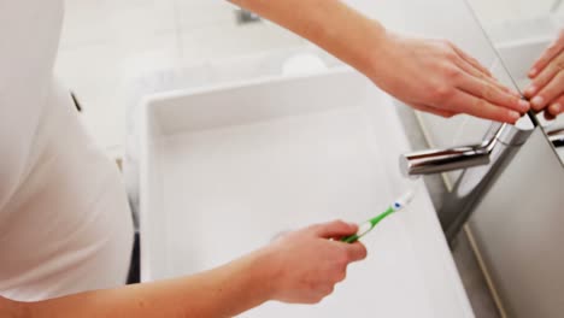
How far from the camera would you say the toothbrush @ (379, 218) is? 22.9 in
